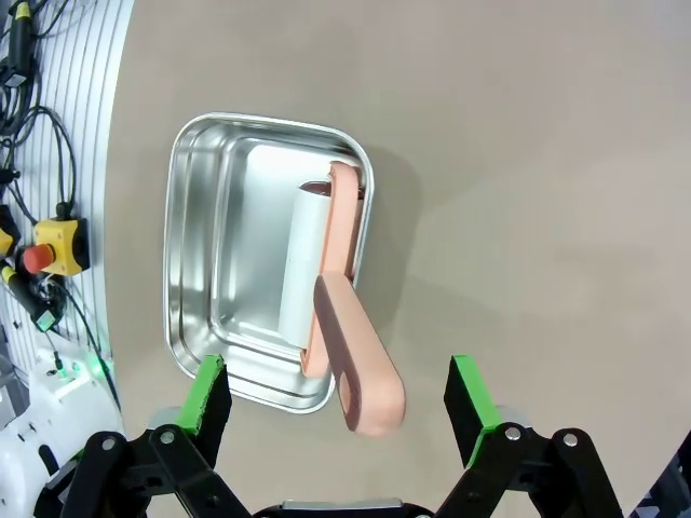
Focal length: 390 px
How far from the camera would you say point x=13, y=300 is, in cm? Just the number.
59.8
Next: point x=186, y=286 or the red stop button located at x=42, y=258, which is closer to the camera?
point x=186, y=286
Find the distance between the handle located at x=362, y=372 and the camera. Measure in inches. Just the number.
4.9
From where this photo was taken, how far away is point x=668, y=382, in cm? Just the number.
24.3
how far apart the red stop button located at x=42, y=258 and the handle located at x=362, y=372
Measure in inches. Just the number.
20.7
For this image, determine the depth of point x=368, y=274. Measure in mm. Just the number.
275
